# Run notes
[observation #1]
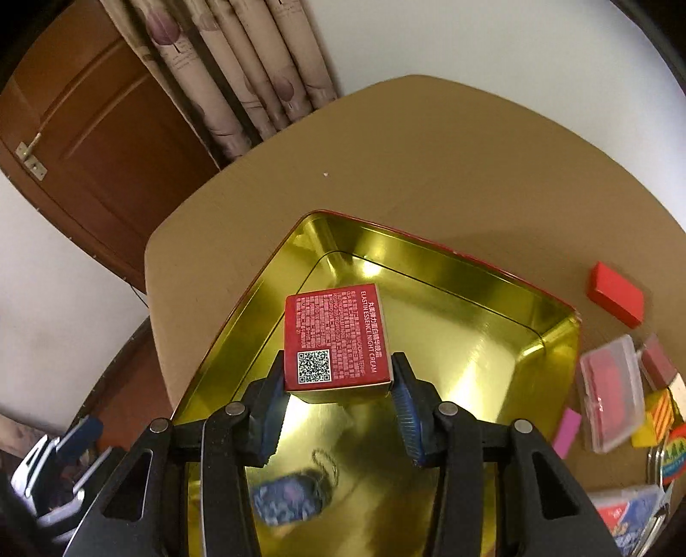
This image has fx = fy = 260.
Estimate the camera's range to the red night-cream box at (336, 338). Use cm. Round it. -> The red night-cream box at (336, 338) is at a depth of 10 cm.
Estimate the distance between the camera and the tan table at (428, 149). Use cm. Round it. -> The tan table at (428, 149) appears at a camera distance of 24 cm.
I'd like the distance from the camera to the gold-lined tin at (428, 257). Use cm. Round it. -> The image puts the gold-lined tin at (428, 257) at a depth of 14 cm.
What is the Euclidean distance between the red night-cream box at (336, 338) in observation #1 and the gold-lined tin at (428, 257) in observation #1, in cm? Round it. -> The estimated distance from the gold-lined tin at (428, 257) in observation #1 to the red night-cream box at (336, 338) in observation #1 is 7 cm.
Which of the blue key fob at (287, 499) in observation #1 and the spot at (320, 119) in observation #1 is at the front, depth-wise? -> The blue key fob at (287, 499) in observation #1 and the spot at (320, 119) in observation #1 differ in depth, and the closer of them is the blue key fob at (287, 499) in observation #1.
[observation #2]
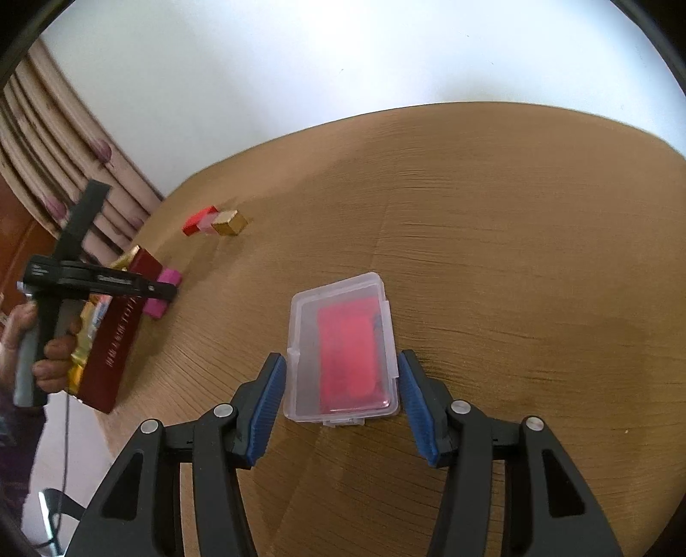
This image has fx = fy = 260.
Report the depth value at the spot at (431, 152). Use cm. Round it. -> The scene depth at the spot at (431, 152) is 21 cm.
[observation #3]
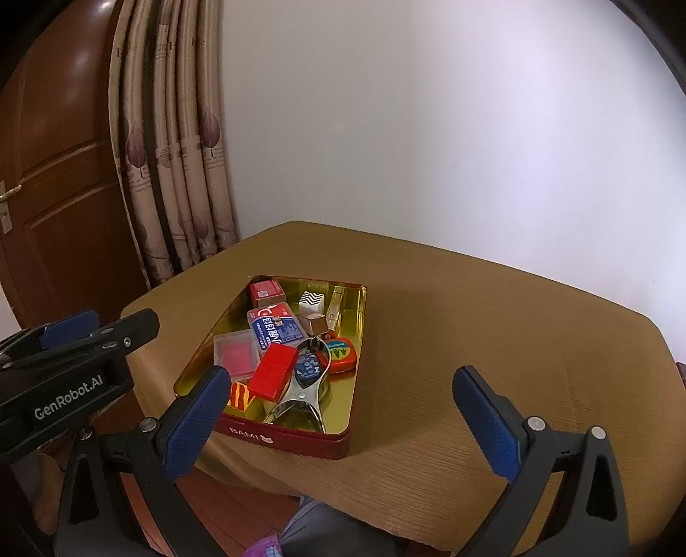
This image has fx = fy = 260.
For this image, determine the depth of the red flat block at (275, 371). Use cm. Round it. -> In this image, the depth of the red flat block at (275, 371) is roughly 24 cm.
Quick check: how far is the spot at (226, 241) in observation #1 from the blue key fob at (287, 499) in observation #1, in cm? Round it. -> Measured point to point, the spot at (226, 241) in observation #1 and the blue key fob at (287, 499) in observation #1 are 23 cm apart.
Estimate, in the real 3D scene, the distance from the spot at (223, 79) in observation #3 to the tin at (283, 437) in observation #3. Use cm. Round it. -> The direct distance between the spot at (223, 79) in observation #3 and the tin at (283, 437) in observation #3 works out to 110 cm.
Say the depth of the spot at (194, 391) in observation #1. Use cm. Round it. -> The camera sees the spot at (194, 391) in observation #1 at a depth of 12 cm.
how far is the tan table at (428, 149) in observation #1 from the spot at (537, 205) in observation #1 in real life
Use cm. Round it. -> As the crow flies, the spot at (537, 205) in observation #1 to the tan table at (428, 149) in observation #1 is 13 cm.
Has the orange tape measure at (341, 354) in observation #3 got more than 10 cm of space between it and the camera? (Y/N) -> Y
